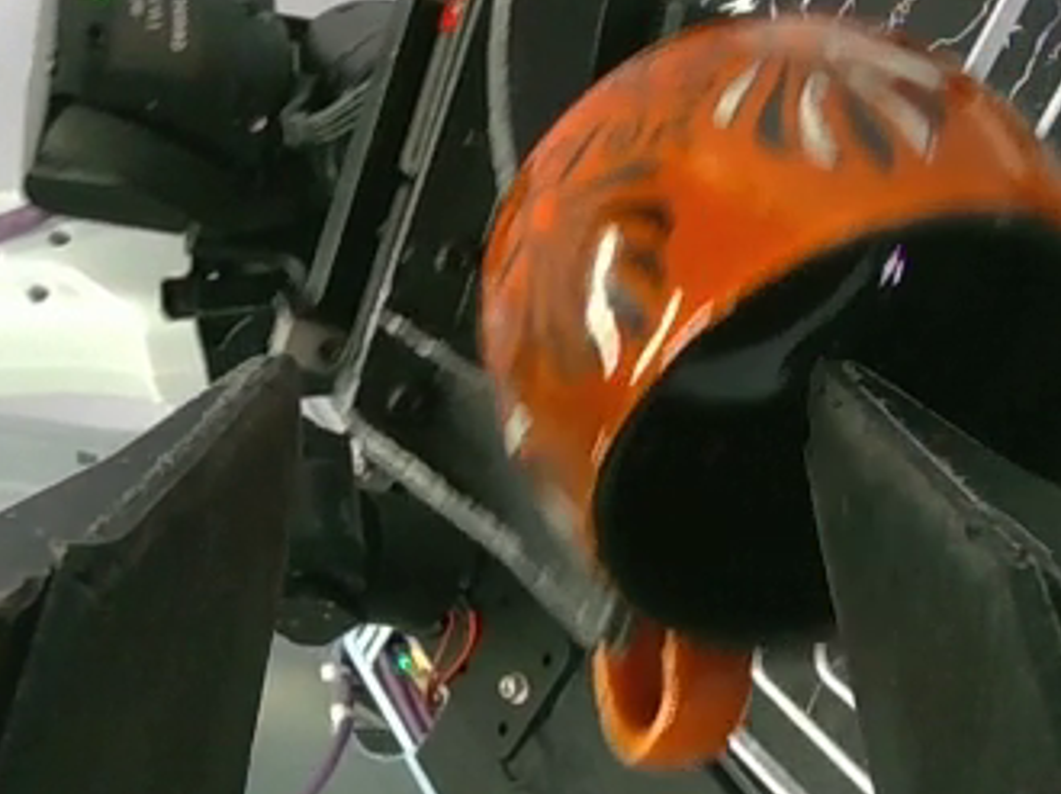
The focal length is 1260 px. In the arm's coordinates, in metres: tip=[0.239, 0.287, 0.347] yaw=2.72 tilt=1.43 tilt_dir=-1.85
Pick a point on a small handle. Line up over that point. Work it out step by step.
Small handle: at (670, 695)
Going straight down, the gripper lands at: (544, 383)
Error right in the image ≈ -0.020 m (as if seen from straight overhead; perspective puts the point's pixel right of the landing spot)
Error up in the image ≈ -0.029 m
Image right, in the arm's axes = (cos(yaw), sin(yaw)) = (cos(2.72), sin(2.72)) = (-0.912, 0.409)
Image up, in the arm's axes = (-sin(yaw), cos(yaw)) = (-0.409, -0.912)
Move = error right · image right + error up · image up = -0.020 · (-0.912, 0.409) + (-0.029) · (-0.409, -0.912) = (0.030, 0.018) m
Goal = tip + move = (0.239, 0.287) + (0.030, 0.018) = (0.269, 0.305) m
Distance to move = √(0.030² + 0.018²) = 0.035 m
Lined up before moving (within 0.02 m)? 0.035 ≥ 0.02, so no
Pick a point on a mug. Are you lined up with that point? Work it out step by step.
Mug: at (779, 197)
Going straight down, the gripper lands at: (544, 383)
Error right in the image ≈ 0.034 m
Error up in the image ≈ 0.011 m
Image right, in the arm's axes = (cos(yaw), sin(yaw)) = (cos(2.72), sin(2.72)) = (-0.912, 0.409)
Image up, in the arm's axes = (-sin(yaw), cos(yaw)) = (-0.409, -0.912)
Move = error right · image right + error up · image up = 0.034 · (-0.912, 0.409) + 0.011 · (-0.409, -0.912) = (-0.036, 0.004) m
Goal = tip + move = (0.239, 0.287) + (-0.036, 0.004) = (0.203, 0.291) m
Distance to move = √((-0.036)² + 0.004²) = 0.036 m
Lined up (within 0.02 m)? 0.036 ≥ 0.02, so no
